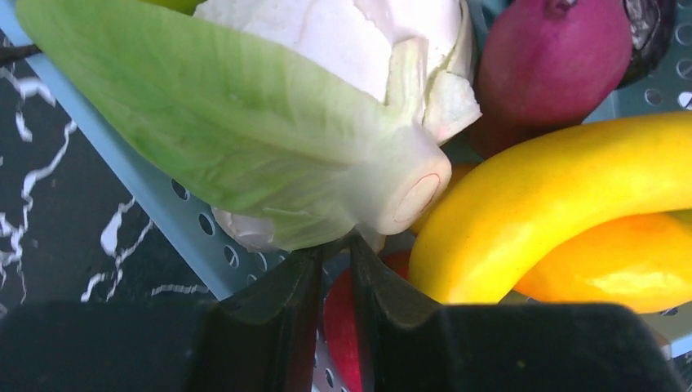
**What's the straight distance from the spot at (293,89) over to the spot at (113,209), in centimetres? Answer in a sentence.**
A straight line from the spot at (293,89) to the spot at (113,209) would be 13.9 cm long.

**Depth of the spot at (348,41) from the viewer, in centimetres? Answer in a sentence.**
In this image, the depth of the spot at (348,41) is roughly 11.1 cm.

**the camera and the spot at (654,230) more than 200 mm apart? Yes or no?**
No

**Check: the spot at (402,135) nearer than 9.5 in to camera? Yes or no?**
Yes

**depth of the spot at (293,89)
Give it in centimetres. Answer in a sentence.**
Along the camera's viewing axis, the spot at (293,89) is 10.7 cm out.

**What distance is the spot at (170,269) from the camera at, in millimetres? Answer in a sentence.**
From the viewpoint of this photo, the spot at (170,269) is 204 mm away.

